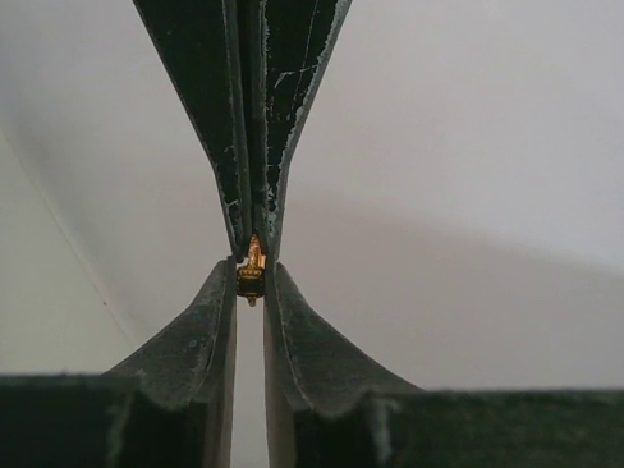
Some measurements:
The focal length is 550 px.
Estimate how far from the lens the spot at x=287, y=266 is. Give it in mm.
658 mm.
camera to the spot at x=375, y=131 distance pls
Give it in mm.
622 mm.
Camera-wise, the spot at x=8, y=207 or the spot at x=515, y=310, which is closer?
The spot at x=8, y=207.
